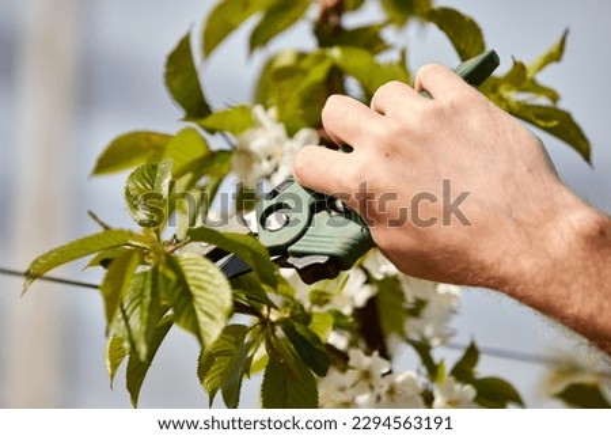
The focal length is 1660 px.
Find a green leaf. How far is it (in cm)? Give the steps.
Pixel: (79, 251)
Opposite edges: (26, 272), (133, 232)
Apparent size = √((133 − 26)² + (272 − 232)²) = 114 px
Physical size ≈ 6.0 cm
Distance from the camera = focal length × physical size ÷ apparent size = 1660 × 6.0 ÷ 114 = 87.4 cm
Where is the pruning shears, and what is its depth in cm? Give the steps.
Pixel: (317, 216)
Opposite edges: (227, 276), (498, 61)
Apparent size = √((498 − 227)² + (276 − 61)²) = 346 px
Physical size ≈ 19.8 cm
Distance from the camera = focal length × physical size ÷ apparent size = 1660 × 19.8 ÷ 346 = 95.0 cm
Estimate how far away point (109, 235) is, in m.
0.874
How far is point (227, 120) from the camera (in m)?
1.176
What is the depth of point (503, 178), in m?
0.885
